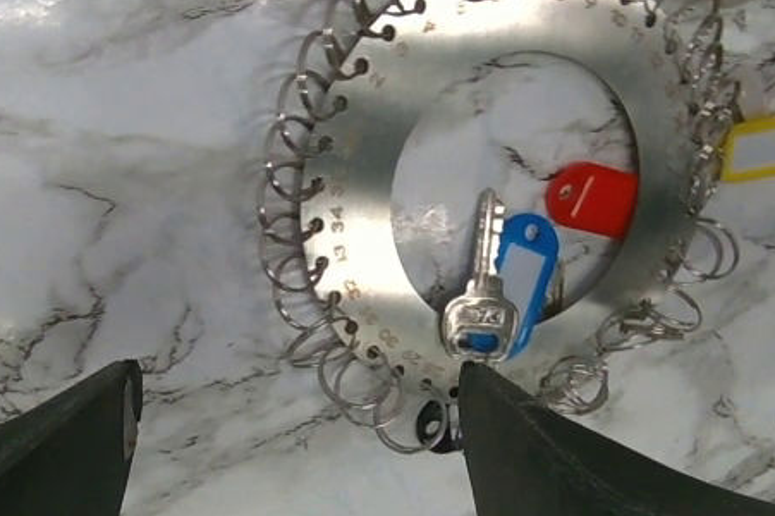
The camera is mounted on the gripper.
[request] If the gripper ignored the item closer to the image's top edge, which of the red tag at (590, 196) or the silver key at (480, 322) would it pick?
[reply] the silver key
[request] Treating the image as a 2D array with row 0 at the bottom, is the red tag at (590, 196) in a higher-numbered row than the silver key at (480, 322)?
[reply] yes
